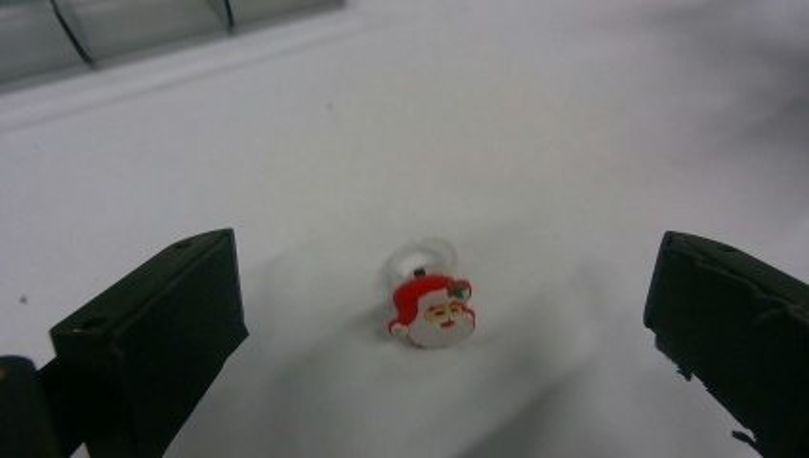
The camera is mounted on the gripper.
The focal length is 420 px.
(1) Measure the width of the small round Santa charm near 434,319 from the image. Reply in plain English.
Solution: In reality, the small round Santa charm near 434,319 is 1.9 cm wide.
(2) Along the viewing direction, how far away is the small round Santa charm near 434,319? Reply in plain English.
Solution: The estimated depth of the small round Santa charm near 434,319 from the camera is 10.8 cm.
